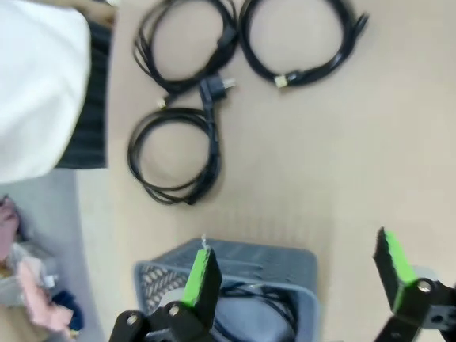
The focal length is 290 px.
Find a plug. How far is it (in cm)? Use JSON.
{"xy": [214, 88], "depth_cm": 36.2}
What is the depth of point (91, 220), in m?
1.68
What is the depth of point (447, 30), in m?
0.30
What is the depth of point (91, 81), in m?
0.45
